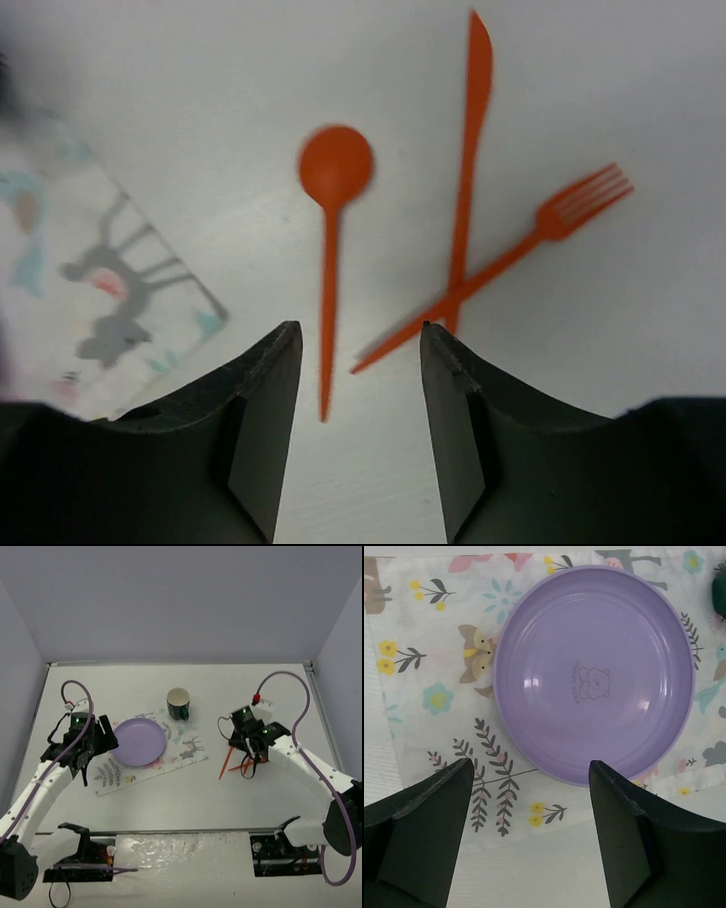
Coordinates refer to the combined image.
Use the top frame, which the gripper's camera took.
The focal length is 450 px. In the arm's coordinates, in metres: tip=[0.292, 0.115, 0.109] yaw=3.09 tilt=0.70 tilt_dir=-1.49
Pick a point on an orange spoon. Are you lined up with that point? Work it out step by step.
Orange spoon: pixel (331, 250)
Spot straight below the gripper: (383, 276)
Offset right in the picture ≈ -0.029 m
Offset up in the picture ≈ 0.014 m
Picture right, in the arm's axes = (cos(yaw), sin(yaw)) = (cos(3.09), sin(3.09)) = (-0.999, 0.052)
Picture up, in the arm's axes = (-sin(yaw), cos(yaw)) = (-0.052, -0.999)
Move = offset right * picture right + offset up * picture up = -0.029 * (-0.999, 0.052) + 0.014 * (-0.052, -0.999) = (0.028, -0.015) m
New position = tip + move = (0.292, 0.115) + (0.028, -0.015) = (0.320, 0.100) m
Length of the move = sqrt(0.028^2 + (-0.015)^2) = 0.032 m
Lined up (within 0.02 m)? 0.032 >= 0.02, so no
